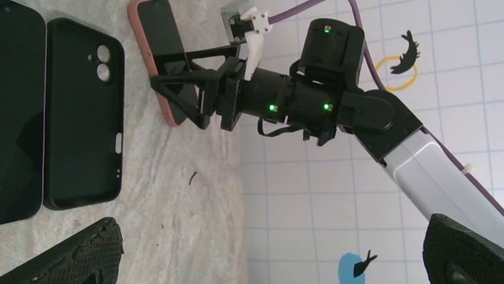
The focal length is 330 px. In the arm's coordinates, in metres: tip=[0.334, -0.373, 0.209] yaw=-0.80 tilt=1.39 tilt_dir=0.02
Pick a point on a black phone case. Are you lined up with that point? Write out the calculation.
Black phone case: pixel (85, 105)
Spot straight below the gripper: left of the picture
Error right in the picture ≈ 0.109 m
Error up in the picture ≈ 0.101 m
Picture right, in the arm's axes = (cos(yaw), sin(yaw)) = (cos(-0.80), sin(-0.80)) = (0.697, -0.717)
Picture up, in the arm's axes = (-sin(yaw), cos(yaw)) = (0.717, 0.697)
Move = error right × picture right + error up × picture up = 0.109 × (0.697, -0.717) + 0.101 × (0.717, 0.697) = (0.148, -0.008) m
Target = tip + move = (0.334, -0.373) + (0.148, -0.008) = (0.482, -0.381) m
Distance to move = √(0.148² + (-0.008)²) = 0.148 m
Lined up (within 0.02 m)? 0.148 ≥ 0.02, so no
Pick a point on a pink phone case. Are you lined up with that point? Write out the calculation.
Pink phone case: pixel (133, 7)
Spot straight below the gripper: left of the picture
Error right in the picture ≈ 0.140 m
Error up in the picture ≈ 0.221 m
Picture right, in the arm's axes = (cos(yaw), sin(yaw)) = (cos(-0.80), sin(-0.80)) = (0.697, -0.717)
Picture up, in the arm's axes = (-sin(yaw), cos(yaw)) = (0.717, 0.697)
Move = error right × picture right + error up × picture up = 0.140 × (0.697, -0.717) + 0.221 × (0.717, 0.697) = (0.256, 0.054) m
Target = tip + move = (0.334, -0.373) + (0.256, 0.054) = (0.590, -0.319) m
Distance to move = √(0.256² + 0.054²) = 0.262 m
Lined up (within 0.02 m)? 0.262 ≥ 0.02, so no
